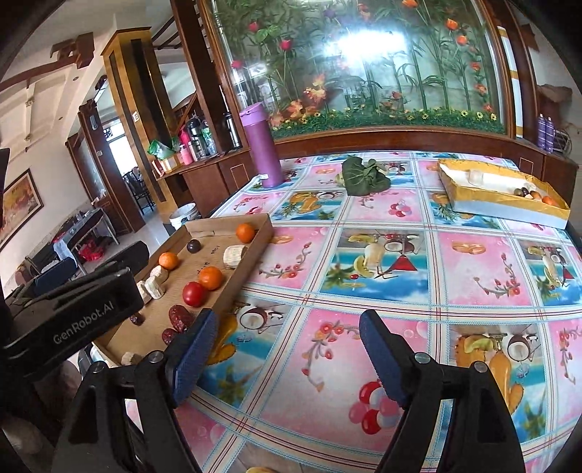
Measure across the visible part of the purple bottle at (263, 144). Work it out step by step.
Real span ≈ 6.2 cm
Opposite edges: (249, 149), (274, 142)
Span in pixels = √((274 - 249)² + (149 - 142)²) = 26 px
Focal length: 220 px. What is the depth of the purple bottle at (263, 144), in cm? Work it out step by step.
Distance from the camera = focal length · real span / span in pixels = 220 · 6.2 / 26 = 52.5 cm
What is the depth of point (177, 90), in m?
3.811
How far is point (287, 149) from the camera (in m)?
1.337
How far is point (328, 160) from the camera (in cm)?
58.8
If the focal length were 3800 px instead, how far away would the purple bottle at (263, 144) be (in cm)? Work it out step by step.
Distance from the camera = focal length · real span / span in pixels = 3800 · 6.2 / 26 = 906.2 cm
